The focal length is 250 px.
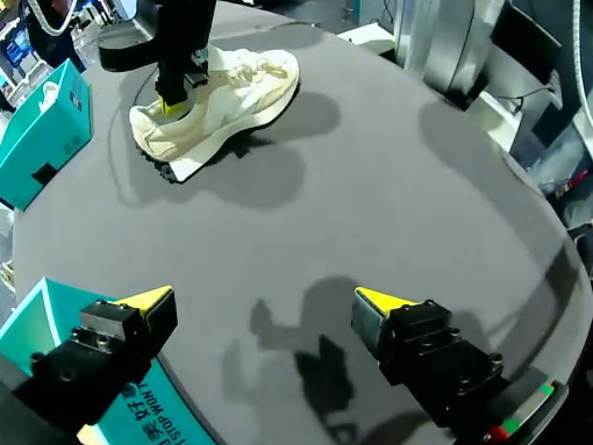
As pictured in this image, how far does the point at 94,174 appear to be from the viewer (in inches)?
13.57

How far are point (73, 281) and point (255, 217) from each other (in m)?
0.327

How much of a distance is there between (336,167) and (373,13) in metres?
1.200

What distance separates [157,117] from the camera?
26.1 centimetres

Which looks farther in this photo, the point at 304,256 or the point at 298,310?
the point at 304,256

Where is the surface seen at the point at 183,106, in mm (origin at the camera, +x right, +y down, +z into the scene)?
(-144, -148, 266)

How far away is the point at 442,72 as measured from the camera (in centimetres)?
57.6

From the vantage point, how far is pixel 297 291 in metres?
0.261

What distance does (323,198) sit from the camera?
11.83 inches

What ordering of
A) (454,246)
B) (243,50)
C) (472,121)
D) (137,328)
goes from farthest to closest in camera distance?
(472,121) → (243,50) → (454,246) → (137,328)

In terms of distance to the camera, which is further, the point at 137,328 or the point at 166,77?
the point at 166,77

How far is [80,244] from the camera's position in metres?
0.292

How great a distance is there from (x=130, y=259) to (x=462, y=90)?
1009 mm

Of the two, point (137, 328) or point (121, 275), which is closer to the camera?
point (137, 328)

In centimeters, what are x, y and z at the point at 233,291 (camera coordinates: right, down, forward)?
(-7.0, 7.8, 26.4)

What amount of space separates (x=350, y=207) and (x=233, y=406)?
27.2 centimetres

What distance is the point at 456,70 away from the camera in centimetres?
54.7

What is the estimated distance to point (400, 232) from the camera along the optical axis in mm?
277

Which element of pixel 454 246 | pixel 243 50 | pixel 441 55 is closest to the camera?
pixel 454 246

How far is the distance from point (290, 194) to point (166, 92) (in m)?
0.202

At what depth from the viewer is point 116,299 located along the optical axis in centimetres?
26.0

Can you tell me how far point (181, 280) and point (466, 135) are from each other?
0.483m

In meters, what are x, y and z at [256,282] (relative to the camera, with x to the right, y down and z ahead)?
(-0.044, 0.068, 0.267)
